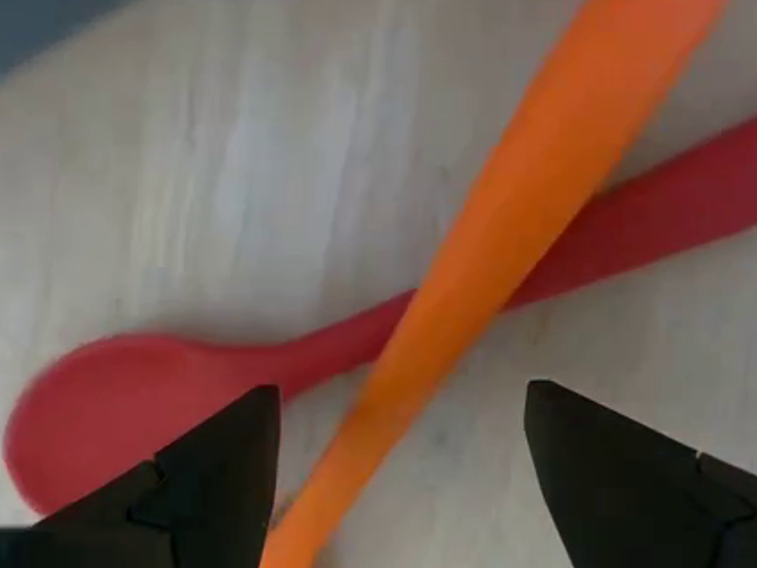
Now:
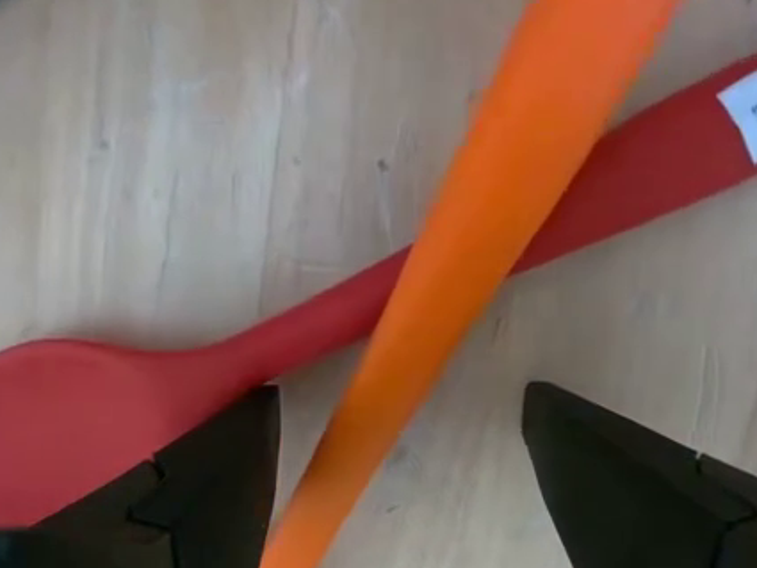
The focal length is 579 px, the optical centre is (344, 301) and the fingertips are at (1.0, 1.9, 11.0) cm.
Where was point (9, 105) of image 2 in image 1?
[116, 107]
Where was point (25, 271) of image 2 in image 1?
[119, 262]
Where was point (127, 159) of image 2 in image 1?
[211, 162]
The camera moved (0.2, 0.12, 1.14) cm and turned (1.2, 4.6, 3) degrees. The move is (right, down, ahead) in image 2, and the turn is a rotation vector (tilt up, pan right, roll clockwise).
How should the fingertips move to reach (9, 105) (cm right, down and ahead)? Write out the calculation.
Same point in image 1: (116, 107)
Lens distortion: small
Without the rotation = (116, 107) rotated by (-1.2, -4.6, -3) degrees = (52, 127)
Shift in x = 52 - 9 = 43 px
Pixels from centre = 52 - 344 = -292 px
Depth = (focal length * move right - pixels from centre * move ahead) / shift = (579 * 0.2 - (-292) * 1.14) / 43 = (115.8 - (-332.88)) / 43 = 448.68 / 43 = 10.4 cm
Right of the camera = (x - centre x) * depth / focal length = (9 - 344) * 10.4 / 579 = -6.0 cm
Down from the camera = (y - centre y) * depth / focal length = (105 - 301) * 10.4 / 579 = -3.5 cm
From the fingertips = (right, down, depth) - fingertips = (-6.0, -3.5, 10.4) - (1.0, 1.9, 11.0) = (-7.0, -5.4, -0.6) cm
Between the fingers? no
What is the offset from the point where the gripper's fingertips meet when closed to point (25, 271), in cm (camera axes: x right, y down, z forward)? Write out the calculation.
Same point in image 1: (119, 262)
Lens distortion: small
Without the rotation = (119, 262) rotated by (-1.2, -4.6, -3) degrees = (62, 286)
Shift in x = 62 - 25 = 37 px
Pixels from centre = 62 - 344 = -282 px
Depth = (focal length * move right - pixels from centre * move ahead) / shift = (579 * 0.2 - (-282) * 1.14) / 37 = (115.8 - (-321.48)) / 37 = 437.28 / 37 = 11.8 cm
Right of the camera = (x - centre x) * depth / focal length = (25 - 344) * 11.8 / 579 = -6.5 cm
Down from the camera = (y - centre y) * depth / focal length = (271 - 301) * 11.8 / 579 = -0.6 cm
From the fingertips = (right, down, depth) - fingertips = (-6.5, -0.6, 11.8) - (1.0, 1.9, 11.0) = (-7.5, -2.5, 0.8) cm
Between the fingers? no
